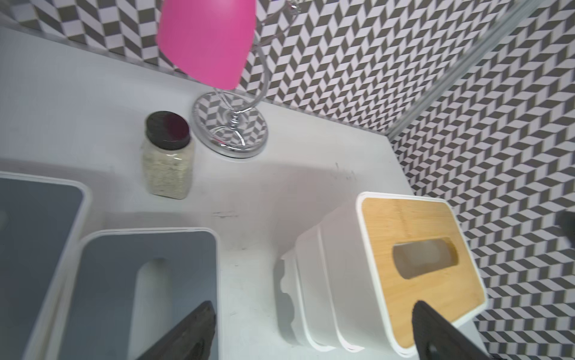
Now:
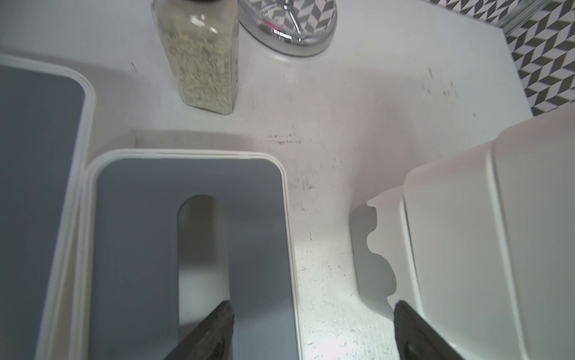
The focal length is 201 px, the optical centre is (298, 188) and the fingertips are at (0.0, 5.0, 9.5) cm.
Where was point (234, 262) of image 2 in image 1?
[175, 304]
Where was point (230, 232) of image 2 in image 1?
[174, 282]
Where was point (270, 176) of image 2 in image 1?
[208, 243]
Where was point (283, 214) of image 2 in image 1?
[214, 269]
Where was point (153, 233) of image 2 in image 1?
[118, 285]
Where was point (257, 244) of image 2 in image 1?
[194, 289]
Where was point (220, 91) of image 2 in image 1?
[177, 187]
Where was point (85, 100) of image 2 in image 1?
[84, 200]
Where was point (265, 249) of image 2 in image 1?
[199, 292]
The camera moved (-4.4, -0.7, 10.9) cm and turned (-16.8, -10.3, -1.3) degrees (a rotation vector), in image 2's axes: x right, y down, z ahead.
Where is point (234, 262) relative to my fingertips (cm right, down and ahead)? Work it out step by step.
Match in image 1: (175, 304)
Lens distortion: small, but non-square pixels can throw off triangulation
Depth by eye ≈ 14.2 cm
Right of the camera ≈ -4.5 cm
Down from the camera ≈ 4.9 cm
From the fingertips = (right, down, depth) − fingertips = (-4.5, 4.9, 14.2) − (0.0, 5.0, 9.5) = (-4.5, -0.1, 4.7) cm
Between the fingers? no
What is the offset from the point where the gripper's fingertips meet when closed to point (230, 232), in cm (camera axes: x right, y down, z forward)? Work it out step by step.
Match in image 1: (174, 282)
Lens distortion: small, but non-square pixels can throw off triangulation
Depth by eye ≈ 14.4 cm
Right of the camera ≈ -4.9 cm
Down from the camera ≈ 3.0 cm
From the fingertips = (right, down, depth) − fingertips = (-4.9, 3.0, 14.4) − (0.0, 5.0, 9.5) = (-4.9, -2.0, 4.9) cm
Between the fingers? no
